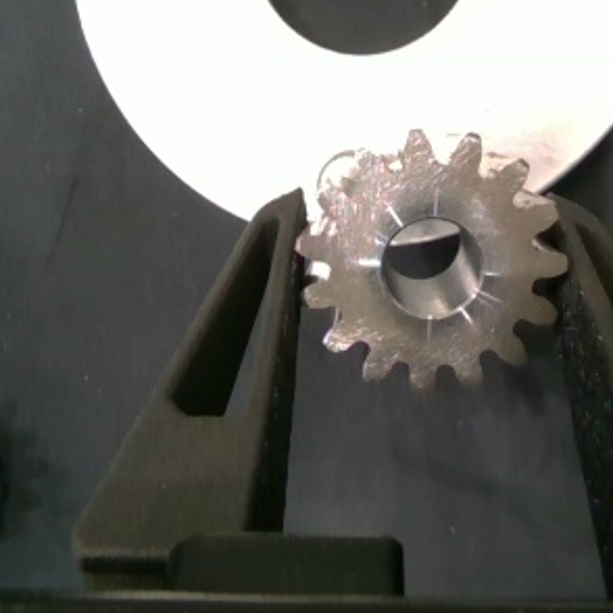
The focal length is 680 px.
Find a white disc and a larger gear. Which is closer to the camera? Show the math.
White disc: at (247, 103), depth: about 15.5 cm
Larger gear: at (440, 317), depth: about 10.3 cm
Comparison: 10.3 < 15.5
Closer to the camera: larger gear
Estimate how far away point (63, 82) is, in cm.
16.9
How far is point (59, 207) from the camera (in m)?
0.173
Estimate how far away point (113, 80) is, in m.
0.157
